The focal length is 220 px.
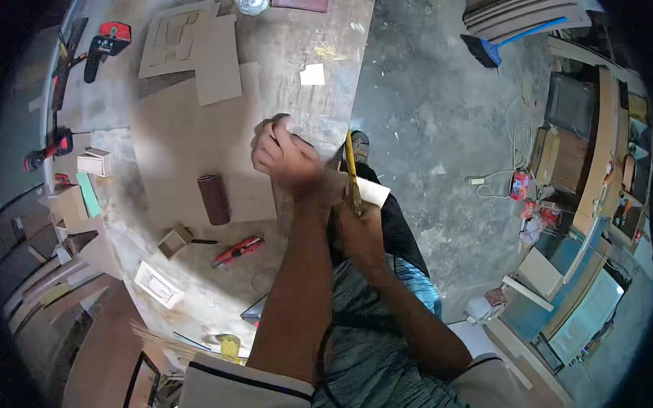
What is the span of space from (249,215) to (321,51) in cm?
35.5

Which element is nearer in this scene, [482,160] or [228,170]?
[228,170]

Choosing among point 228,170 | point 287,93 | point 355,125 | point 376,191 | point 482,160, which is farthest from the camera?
point 482,160

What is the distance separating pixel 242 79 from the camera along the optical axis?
13.02 inches

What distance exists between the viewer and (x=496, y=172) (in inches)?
52.14

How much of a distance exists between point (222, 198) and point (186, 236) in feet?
0.485

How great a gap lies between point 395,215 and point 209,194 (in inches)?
21.61

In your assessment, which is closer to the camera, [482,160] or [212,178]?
[212,178]

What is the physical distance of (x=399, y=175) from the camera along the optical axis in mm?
1293

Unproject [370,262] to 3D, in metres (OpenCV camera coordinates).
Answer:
(0.066, 0.087, 0.322)

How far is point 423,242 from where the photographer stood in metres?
1.520

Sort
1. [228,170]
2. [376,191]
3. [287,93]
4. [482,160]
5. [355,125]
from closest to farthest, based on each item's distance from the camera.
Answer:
[287,93]
[228,170]
[376,191]
[355,125]
[482,160]

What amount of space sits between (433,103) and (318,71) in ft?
3.562

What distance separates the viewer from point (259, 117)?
0.370 meters

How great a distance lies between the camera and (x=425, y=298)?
0.459 meters

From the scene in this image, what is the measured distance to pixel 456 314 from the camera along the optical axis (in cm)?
184.3

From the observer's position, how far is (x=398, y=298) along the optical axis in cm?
31.1

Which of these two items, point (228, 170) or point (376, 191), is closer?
point (228, 170)

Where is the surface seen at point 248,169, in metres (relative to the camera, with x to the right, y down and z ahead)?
(-0.151, -0.067, 0.406)

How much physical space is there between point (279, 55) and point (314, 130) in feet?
0.520

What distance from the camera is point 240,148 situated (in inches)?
15.35

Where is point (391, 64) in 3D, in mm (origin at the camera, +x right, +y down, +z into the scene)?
(359, -783, 1026)

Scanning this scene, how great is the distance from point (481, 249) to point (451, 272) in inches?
13.80
